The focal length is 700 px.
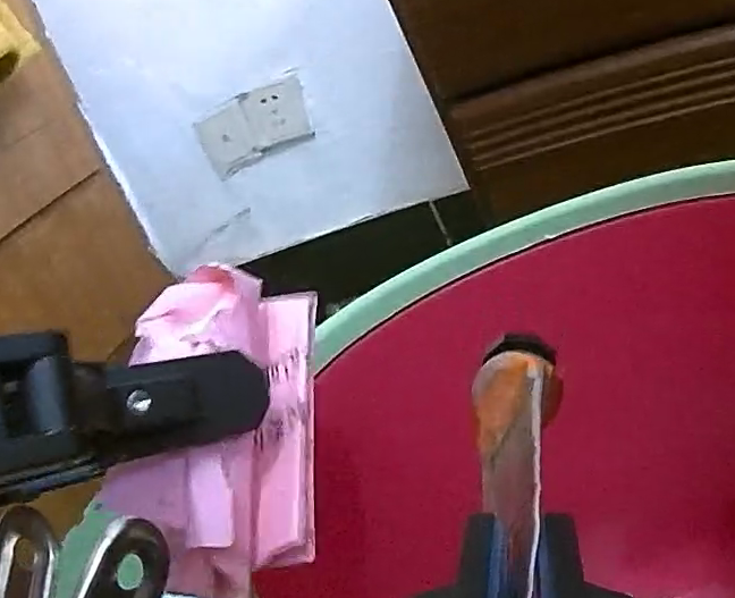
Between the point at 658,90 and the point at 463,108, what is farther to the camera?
the point at 463,108

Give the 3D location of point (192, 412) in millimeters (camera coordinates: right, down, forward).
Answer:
(-38, 23, 143)

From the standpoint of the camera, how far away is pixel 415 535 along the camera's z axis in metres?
0.274

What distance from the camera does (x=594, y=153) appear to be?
377 millimetres

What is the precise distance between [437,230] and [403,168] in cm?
9.1

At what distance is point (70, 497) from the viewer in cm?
86.2

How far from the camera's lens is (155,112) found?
0.948 meters

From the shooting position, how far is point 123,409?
12.8cm

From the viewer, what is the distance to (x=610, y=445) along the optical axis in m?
0.317

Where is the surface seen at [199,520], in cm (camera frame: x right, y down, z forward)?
(-3.9, 4.7, 14.6)

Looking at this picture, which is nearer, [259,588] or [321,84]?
[259,588]

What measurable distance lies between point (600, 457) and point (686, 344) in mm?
75

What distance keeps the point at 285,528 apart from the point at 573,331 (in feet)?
0.616

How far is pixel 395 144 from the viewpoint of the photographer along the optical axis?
83.8 cm

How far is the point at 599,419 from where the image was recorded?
0.313m

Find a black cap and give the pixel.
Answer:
(524,346)

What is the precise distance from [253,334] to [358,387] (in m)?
0.113
